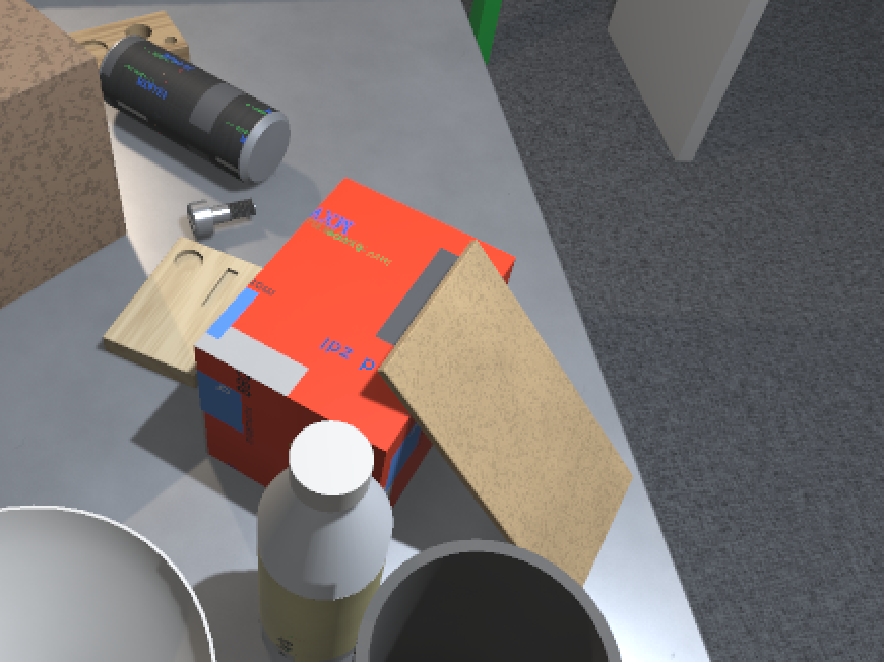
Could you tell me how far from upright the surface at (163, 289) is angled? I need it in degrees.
90
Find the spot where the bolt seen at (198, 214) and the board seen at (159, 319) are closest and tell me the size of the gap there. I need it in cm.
0.9
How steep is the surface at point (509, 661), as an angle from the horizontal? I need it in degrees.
90
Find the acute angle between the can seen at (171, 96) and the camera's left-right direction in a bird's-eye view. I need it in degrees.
32
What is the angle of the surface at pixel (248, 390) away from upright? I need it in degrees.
0
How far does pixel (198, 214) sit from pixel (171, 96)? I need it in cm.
8.9
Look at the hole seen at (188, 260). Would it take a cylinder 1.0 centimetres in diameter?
yes
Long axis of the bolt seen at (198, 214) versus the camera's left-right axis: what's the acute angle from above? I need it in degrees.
26
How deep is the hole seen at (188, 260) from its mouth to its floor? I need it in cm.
0.4
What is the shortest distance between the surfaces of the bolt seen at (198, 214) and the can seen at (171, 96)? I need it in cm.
1.6
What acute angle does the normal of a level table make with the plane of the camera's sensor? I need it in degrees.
52
